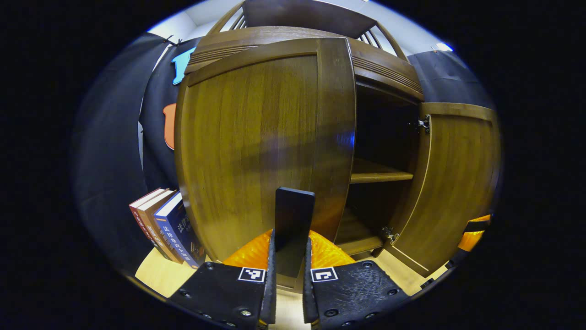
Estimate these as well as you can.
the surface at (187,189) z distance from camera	222 mm
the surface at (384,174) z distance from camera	286 mm
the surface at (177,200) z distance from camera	301 mm
